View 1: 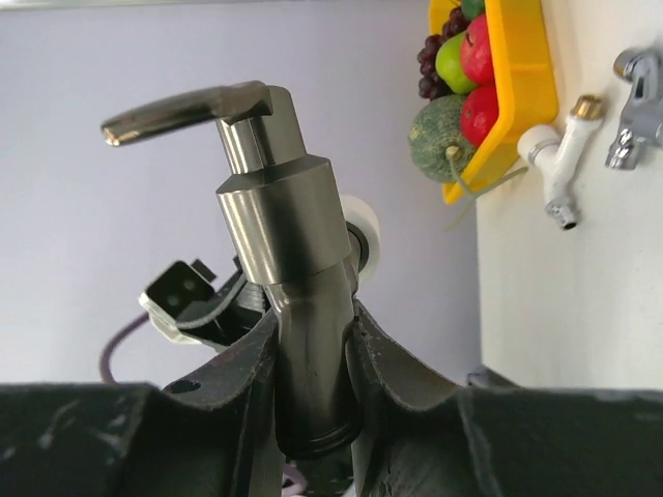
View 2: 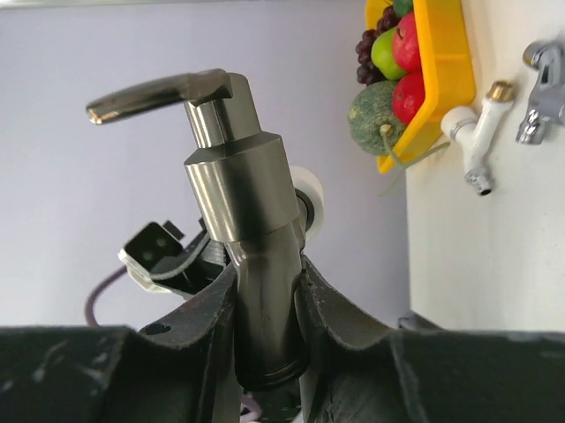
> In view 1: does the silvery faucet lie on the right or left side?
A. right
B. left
A. right
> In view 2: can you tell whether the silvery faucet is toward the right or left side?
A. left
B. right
B. right
